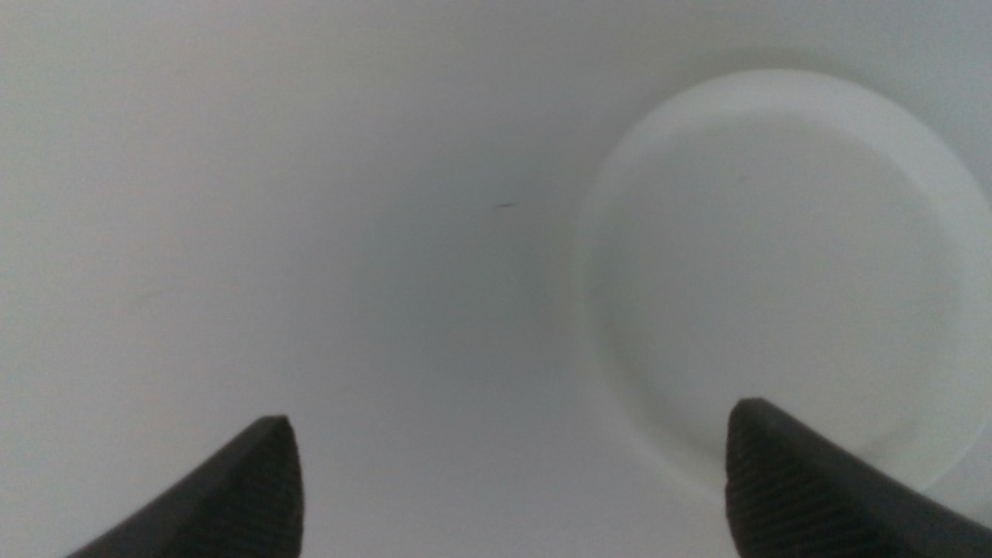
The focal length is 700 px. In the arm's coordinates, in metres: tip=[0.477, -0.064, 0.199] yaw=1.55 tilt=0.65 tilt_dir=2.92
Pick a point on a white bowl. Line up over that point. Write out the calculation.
White bowl: pixel (775, 279)
Going straight down, the gripper lands at: (451, 470)
Gap right in the image ≈ 0.143 m
Gap up in the image ≈ 0.077 m
Image right, in the arm's axes = (cos(yaw), sin(yaw)) = (cos(1.55), sin(1.55)) = (0.021, 1.000)
Image up, in the arm's axes = (-sin(yaw), cos(yaw)) = (-1.000, 0.021)
Move = gap right · image right + gap up · image up = 0.143 · (0.021, 1.000) + 0.077 · (-1.000, 0.021) = (-0.074, 0.145) m
Goal = tip + move = (0.477, -0.064) + (-0.074, 0.145) = (0.403, 0.081) m
Distance to move = √((-0.074)² + 0.145²) = 0.163 m
Lined up to begin with (within 0.02 m)? 0.163 ≥ 0.02, so no
